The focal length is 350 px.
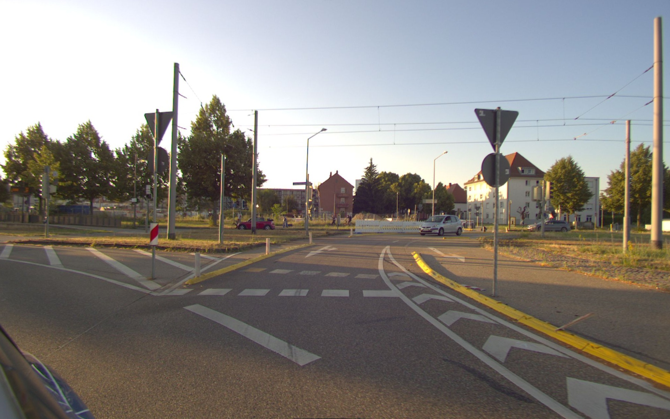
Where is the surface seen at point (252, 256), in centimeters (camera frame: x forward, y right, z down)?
(1191, -266, 160)

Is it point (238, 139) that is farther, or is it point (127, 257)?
point (238, 139)

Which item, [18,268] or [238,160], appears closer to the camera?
[18,268]

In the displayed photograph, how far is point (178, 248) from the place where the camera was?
13.2m

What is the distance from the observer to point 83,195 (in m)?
47.6

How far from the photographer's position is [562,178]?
58.6m

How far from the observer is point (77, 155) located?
44.2 metres

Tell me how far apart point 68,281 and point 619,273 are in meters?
12.3

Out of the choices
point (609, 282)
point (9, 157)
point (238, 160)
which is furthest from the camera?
point (9, 157)

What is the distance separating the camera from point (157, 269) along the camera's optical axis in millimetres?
9406

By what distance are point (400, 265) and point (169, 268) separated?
644cm

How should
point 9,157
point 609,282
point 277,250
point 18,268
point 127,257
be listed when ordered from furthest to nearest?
point 9,157 → point 277,250 → point 127,257 → point 18,268 → point 609,282

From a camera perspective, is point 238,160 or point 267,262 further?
point 238,160

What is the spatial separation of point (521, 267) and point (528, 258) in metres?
1.97

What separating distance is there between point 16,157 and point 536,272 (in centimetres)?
6304

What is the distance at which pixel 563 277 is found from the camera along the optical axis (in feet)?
25.4

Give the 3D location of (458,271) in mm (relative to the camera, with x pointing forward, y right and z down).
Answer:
(8719, 3219, 1532)

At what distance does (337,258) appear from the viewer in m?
11.3

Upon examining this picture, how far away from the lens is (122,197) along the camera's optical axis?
45625 mm

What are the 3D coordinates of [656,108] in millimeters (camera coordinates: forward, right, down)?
(12946, 12160, -3592)

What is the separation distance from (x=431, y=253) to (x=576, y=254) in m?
4.55

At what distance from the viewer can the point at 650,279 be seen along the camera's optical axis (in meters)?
7.06

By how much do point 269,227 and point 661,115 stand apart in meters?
27.7
